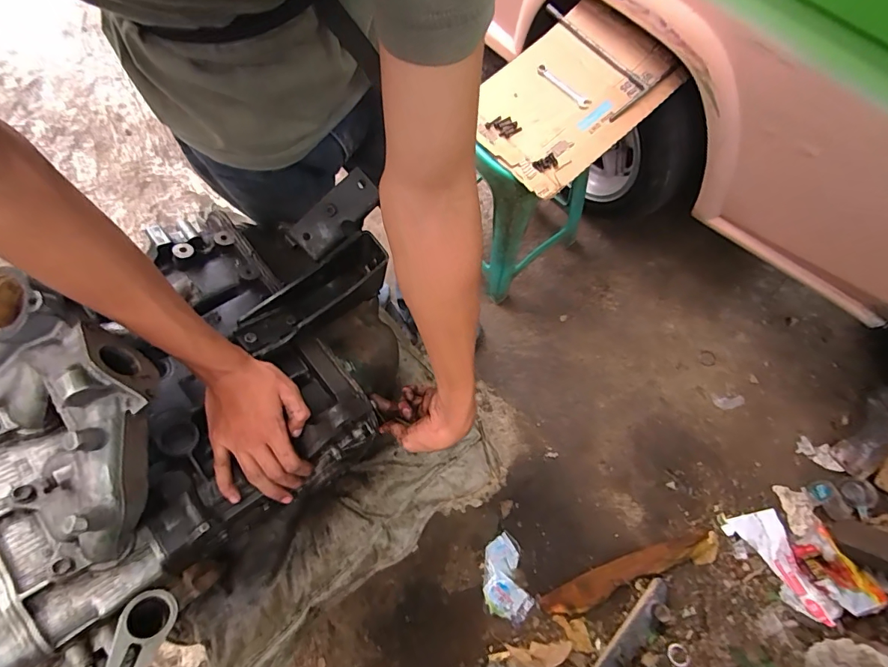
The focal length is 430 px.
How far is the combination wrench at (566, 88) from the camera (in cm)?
88.9
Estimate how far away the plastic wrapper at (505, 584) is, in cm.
103.6
